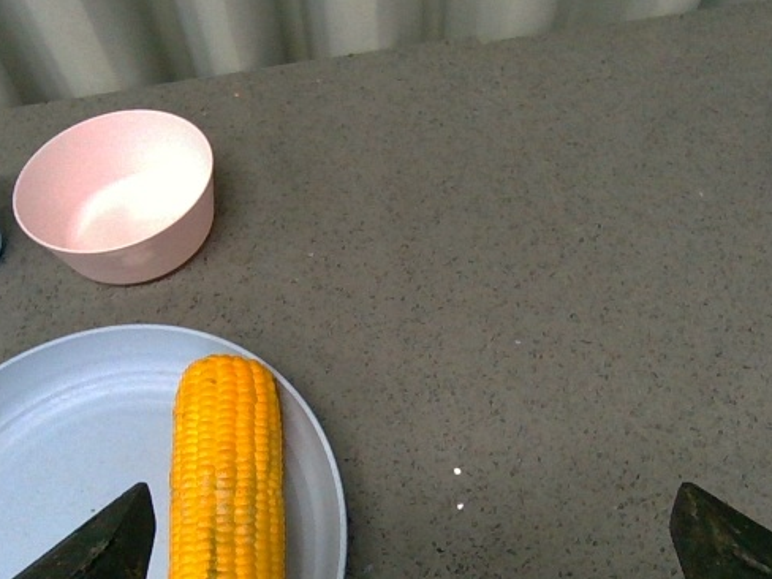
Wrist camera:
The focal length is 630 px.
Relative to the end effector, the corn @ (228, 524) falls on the left.
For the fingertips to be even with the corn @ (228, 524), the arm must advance 10.6 centimetres.
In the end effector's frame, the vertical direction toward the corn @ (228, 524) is down.
